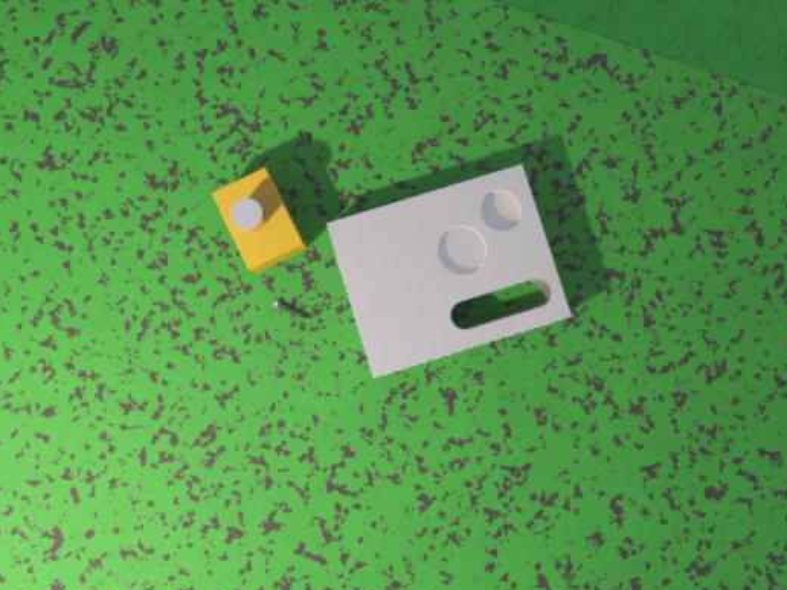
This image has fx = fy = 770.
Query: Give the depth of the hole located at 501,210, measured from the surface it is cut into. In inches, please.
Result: About 0.5 inches
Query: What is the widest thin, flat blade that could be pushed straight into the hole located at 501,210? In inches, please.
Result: About 1.3 inches
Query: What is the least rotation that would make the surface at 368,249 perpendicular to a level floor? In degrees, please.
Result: About 90°
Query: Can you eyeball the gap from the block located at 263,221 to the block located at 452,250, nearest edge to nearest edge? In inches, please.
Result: About 0.9 inches
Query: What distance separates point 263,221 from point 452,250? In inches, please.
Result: About 6.1 inches
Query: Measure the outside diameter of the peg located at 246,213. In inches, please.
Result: About 0.9 inches
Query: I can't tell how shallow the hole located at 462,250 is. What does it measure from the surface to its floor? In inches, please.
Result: About 0.3 inches
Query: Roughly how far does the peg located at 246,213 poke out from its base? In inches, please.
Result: About 0.9 inches
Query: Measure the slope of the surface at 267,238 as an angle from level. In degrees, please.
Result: About 1°
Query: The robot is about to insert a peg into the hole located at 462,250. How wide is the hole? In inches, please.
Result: About 1.6 inches
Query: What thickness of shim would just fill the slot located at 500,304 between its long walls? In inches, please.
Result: About 0.9 inches
